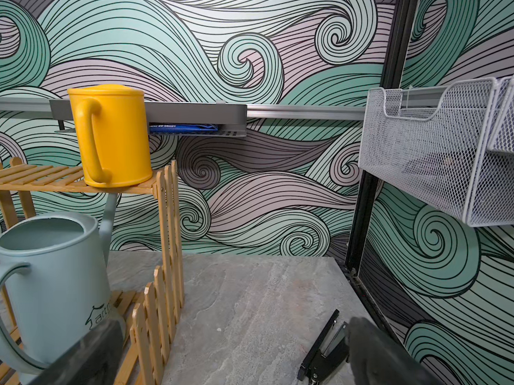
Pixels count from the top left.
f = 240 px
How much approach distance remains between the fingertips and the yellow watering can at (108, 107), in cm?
24.5
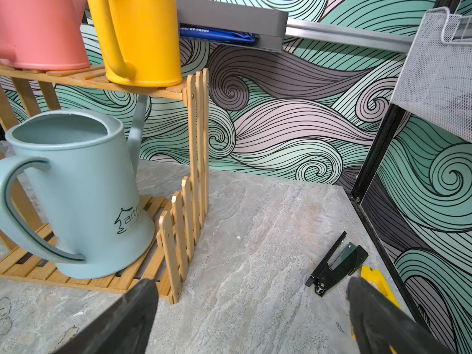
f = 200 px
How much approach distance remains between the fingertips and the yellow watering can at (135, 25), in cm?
19.5
